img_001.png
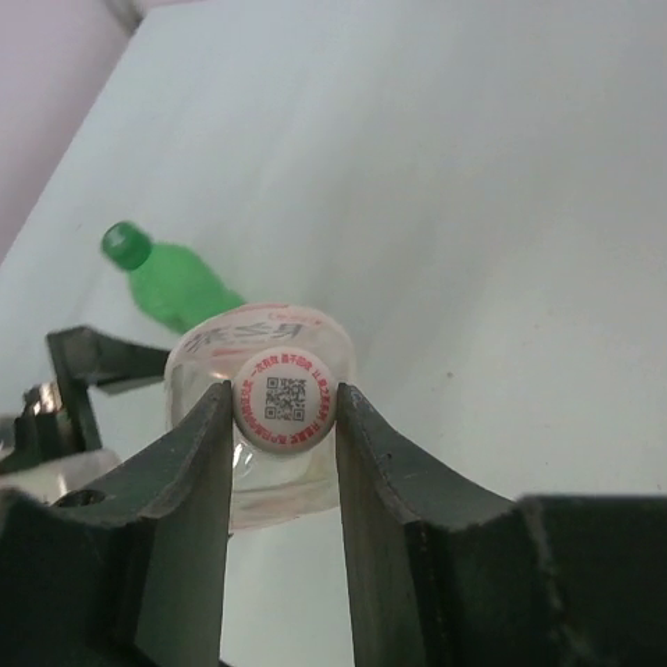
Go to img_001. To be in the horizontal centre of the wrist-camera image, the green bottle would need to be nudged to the right.
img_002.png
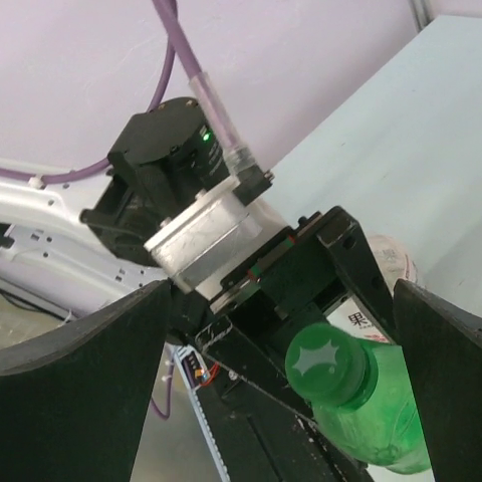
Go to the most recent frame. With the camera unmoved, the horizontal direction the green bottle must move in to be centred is left.
